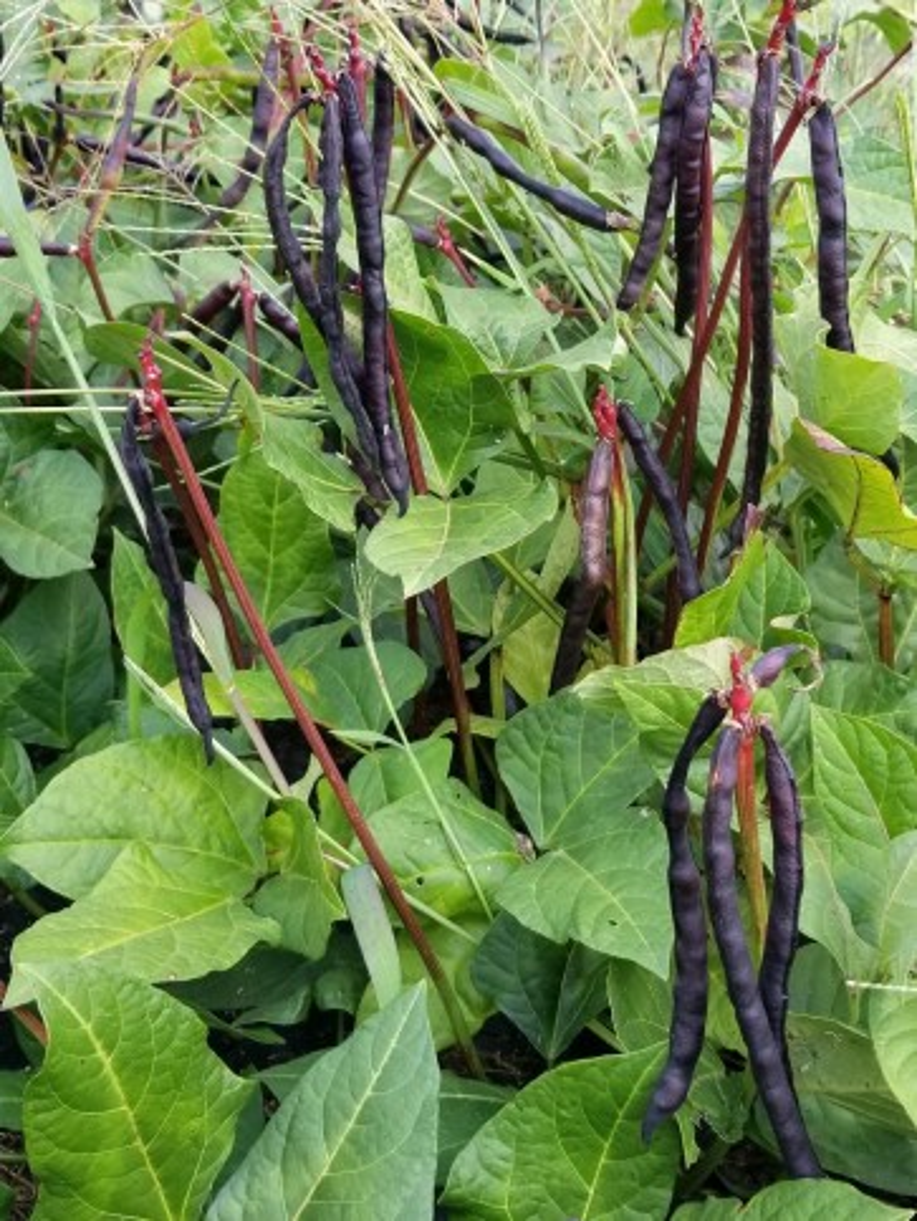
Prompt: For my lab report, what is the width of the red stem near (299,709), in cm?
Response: To fit around the red stem near (299,709), the fingers should spread 0.5cm.

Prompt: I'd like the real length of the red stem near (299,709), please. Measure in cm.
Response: The length of the red stem near (299,709) is about 28.2cm.

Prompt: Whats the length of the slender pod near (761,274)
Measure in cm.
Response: The real-world length of the slender pod near (761,274) comes to approximately 16.8cm.

